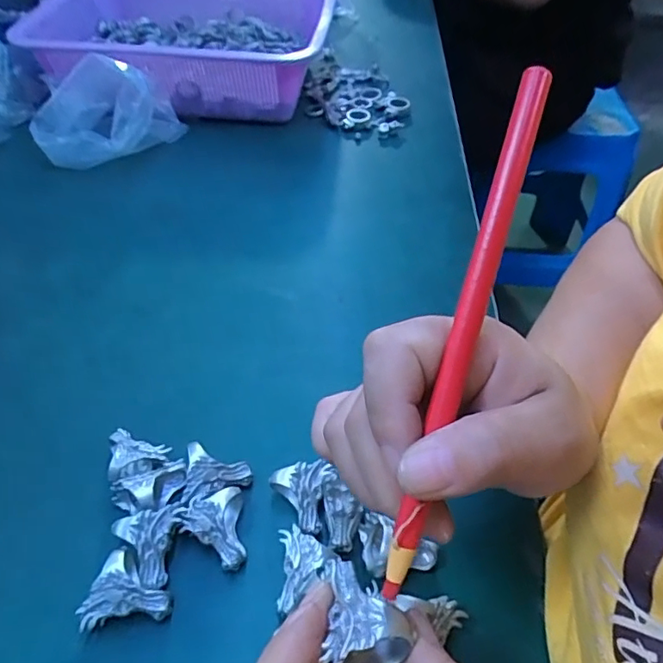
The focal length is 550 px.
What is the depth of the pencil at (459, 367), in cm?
16.9
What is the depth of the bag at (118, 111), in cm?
49.8
